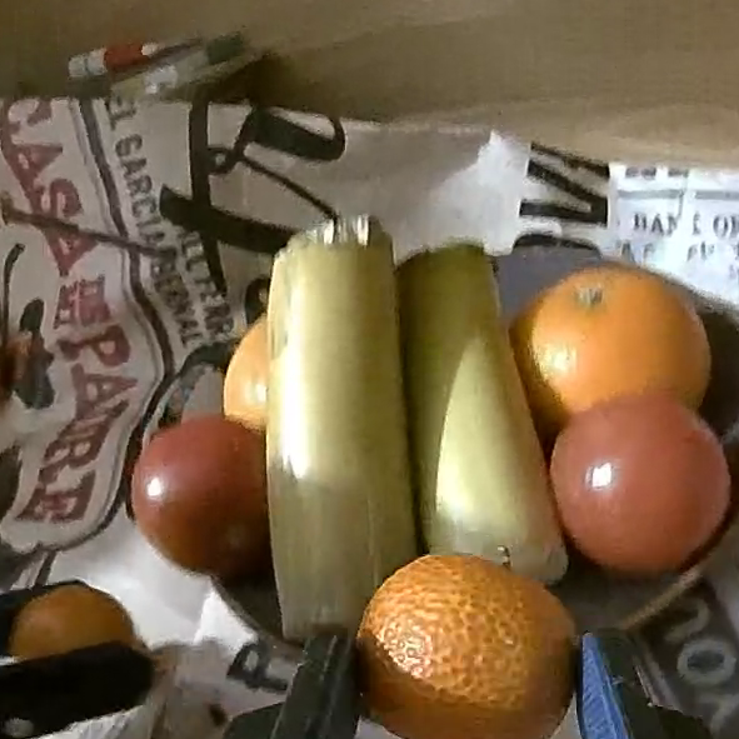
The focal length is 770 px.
> Find the depth of the large orange at (610, 331). Measure in cm. No need to be exact.
22 centimeters
> Please work out how wide the smaller red fruit at (639, 473) is. Measure in cm. No need to be exact.
4 centimeters
> Please report the distance between the lens and the smaller red fruit at (639, 473). Measure in cm. No need to be exact.
18 centimeters
